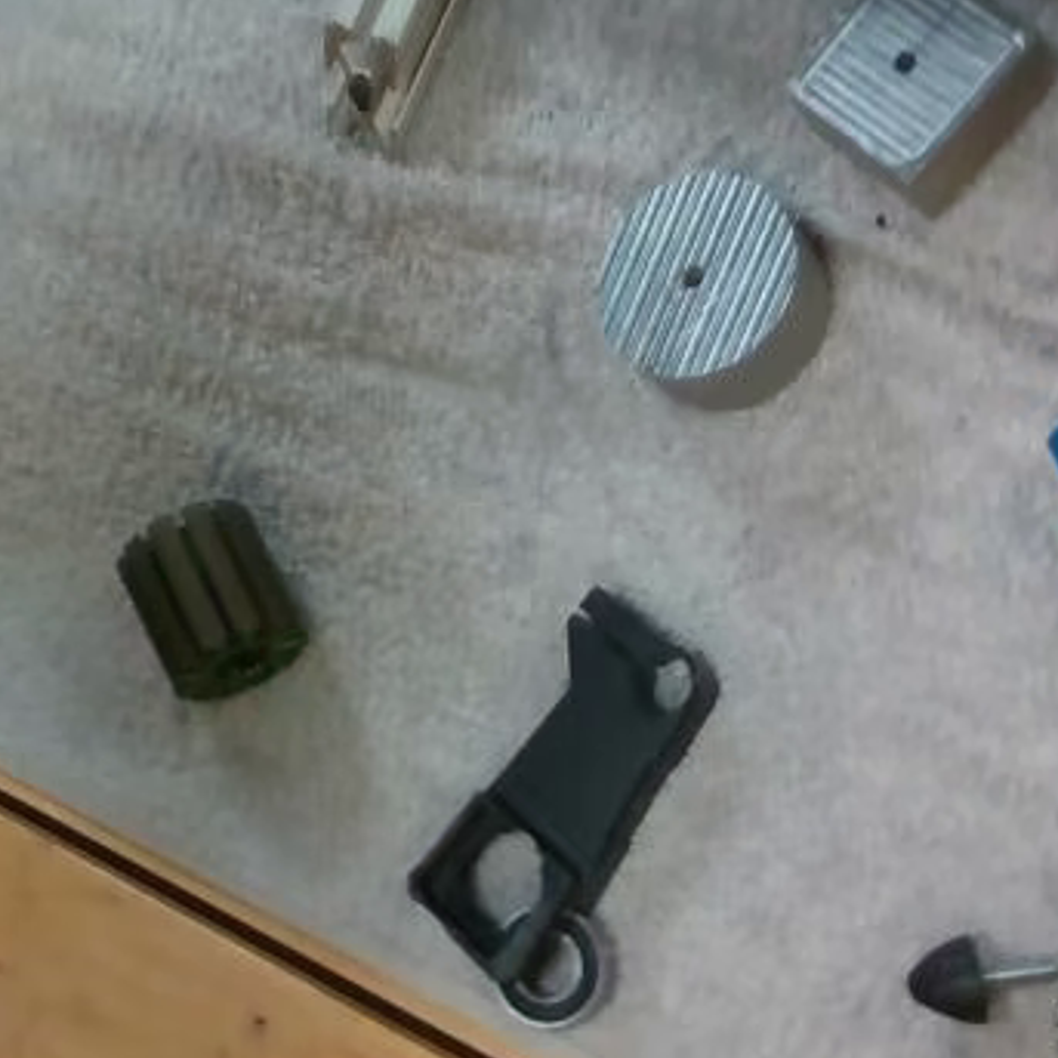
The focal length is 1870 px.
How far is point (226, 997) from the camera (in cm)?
51.9
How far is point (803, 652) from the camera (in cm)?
44.9
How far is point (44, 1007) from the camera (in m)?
0.551
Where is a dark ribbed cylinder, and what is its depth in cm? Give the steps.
Location: (217, 603)
Endpoints: (170, 514), (255, 685)
Span in the image = √((255 − 170)² + (685 − 514)²) = 191 px
Actual span ≈ 5.2 cm
Depth = focal length × actual span / span in the image = 1870 × 5.2 / 191 = 50.9 cm
